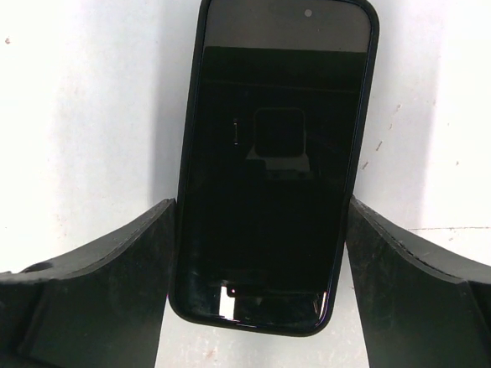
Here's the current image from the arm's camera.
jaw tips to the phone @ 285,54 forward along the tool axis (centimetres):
4.5
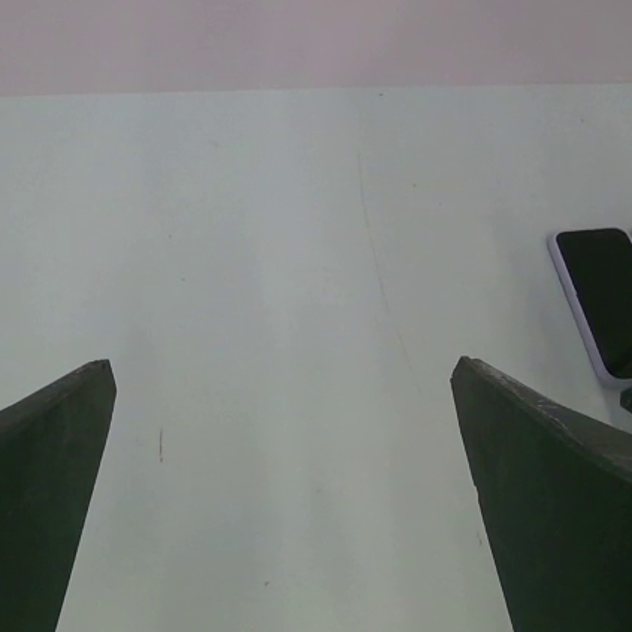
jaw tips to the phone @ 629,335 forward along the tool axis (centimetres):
19.6
